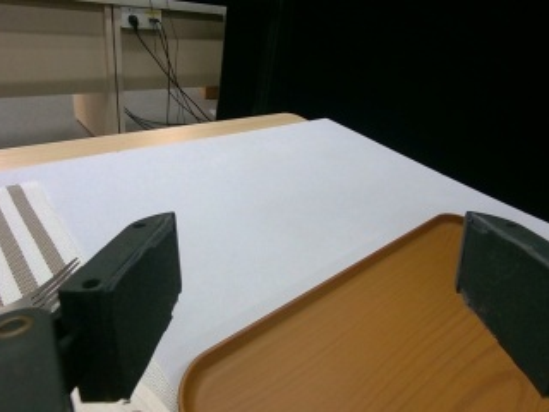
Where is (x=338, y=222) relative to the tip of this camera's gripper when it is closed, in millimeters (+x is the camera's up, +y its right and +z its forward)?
(-11, 59, 304)

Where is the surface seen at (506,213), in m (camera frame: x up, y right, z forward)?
(-0.011, 0.320, 0.498)

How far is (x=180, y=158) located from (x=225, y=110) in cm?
101.2

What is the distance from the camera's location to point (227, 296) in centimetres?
30.1

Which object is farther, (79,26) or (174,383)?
(79,26)

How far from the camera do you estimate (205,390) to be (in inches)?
8.88

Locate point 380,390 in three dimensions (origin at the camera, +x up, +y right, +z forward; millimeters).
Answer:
(-122, 70, 243)

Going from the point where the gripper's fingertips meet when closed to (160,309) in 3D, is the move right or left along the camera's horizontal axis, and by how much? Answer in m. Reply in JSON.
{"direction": "left", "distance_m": 0.039}

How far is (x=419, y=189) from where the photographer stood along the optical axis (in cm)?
52.2

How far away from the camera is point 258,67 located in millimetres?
1374

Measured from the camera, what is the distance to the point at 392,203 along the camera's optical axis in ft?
1.562

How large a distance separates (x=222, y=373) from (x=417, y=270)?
8.48 inches

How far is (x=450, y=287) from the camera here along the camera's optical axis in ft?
1.126

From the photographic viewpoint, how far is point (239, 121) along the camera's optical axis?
26.48 inches

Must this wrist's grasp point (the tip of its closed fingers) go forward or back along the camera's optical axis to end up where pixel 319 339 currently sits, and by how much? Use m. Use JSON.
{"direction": "forward", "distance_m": 0.160}

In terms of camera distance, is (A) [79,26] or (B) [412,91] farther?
(A) [79,26]

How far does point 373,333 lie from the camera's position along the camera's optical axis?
0.933ft

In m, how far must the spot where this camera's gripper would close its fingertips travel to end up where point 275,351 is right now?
0.173

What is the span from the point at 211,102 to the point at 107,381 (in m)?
2.500

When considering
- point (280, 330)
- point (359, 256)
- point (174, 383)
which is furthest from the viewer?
point (359, 256)

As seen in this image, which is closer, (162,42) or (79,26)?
(79,26)

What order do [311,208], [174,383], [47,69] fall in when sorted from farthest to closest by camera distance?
[47,69] → [311,208] → [174,383]

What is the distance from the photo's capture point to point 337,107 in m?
1.256

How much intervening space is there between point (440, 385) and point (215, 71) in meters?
1.857

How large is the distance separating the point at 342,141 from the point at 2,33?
49.41 inches

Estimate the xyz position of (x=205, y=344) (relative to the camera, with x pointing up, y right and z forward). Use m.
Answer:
(-0.096, -0.048, 0.260)

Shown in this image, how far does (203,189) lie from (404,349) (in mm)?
269
